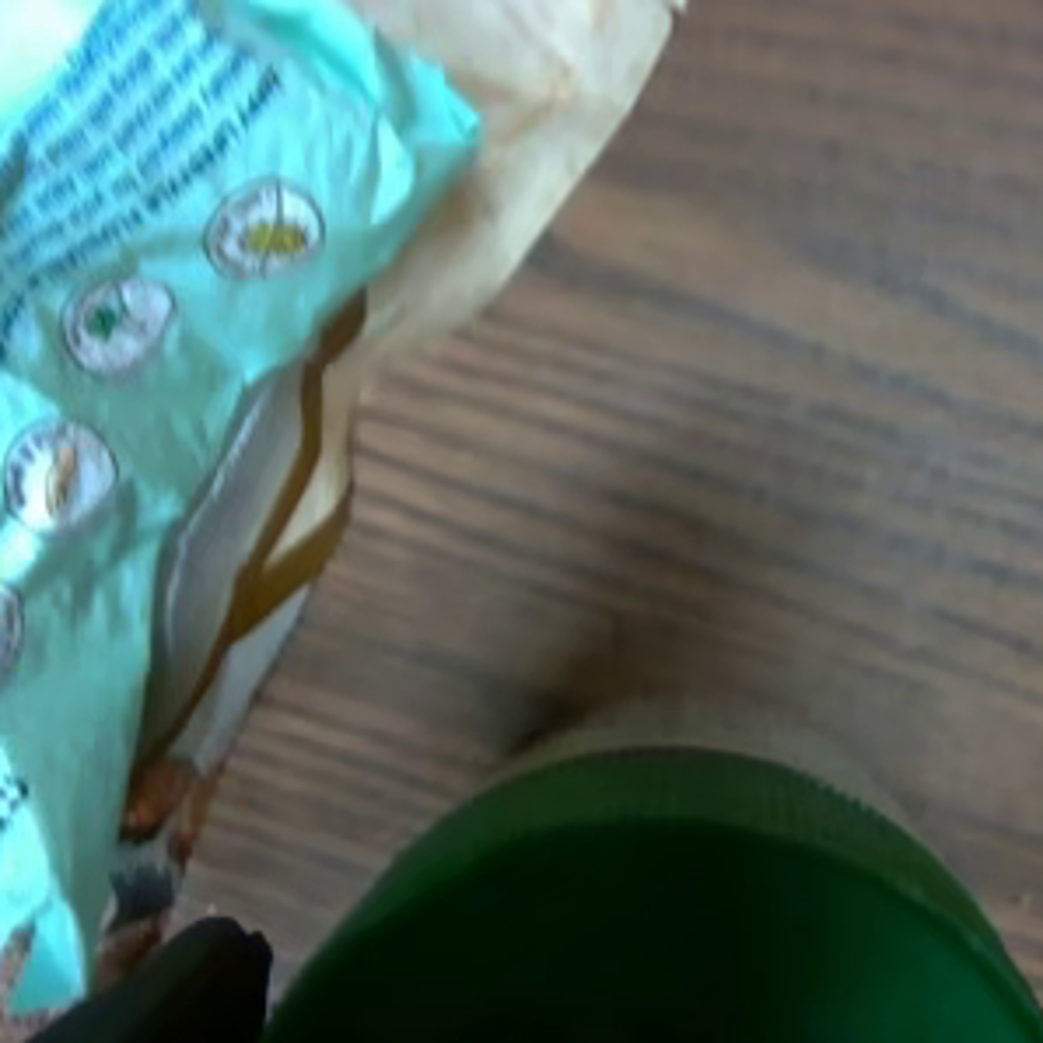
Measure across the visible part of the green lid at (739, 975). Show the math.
Physical size ≈ 4.7 cm
Edges: (303, 974), (1021, 977)
Size in the image = √((1021 − 303)² + (977 − 974)²) = 718 px
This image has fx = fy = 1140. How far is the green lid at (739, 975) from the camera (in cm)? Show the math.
Depth = focal length × physical size / size in the image = 1140 × 4.7 / 718 = 7.5 cm
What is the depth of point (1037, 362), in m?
0.16
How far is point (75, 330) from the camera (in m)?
0.12
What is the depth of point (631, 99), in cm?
16.2
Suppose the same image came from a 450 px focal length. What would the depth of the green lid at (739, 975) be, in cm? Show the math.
Depth = focal length × physical size / size in the image = 450 × 4.7 / 718 = 2.9 cm
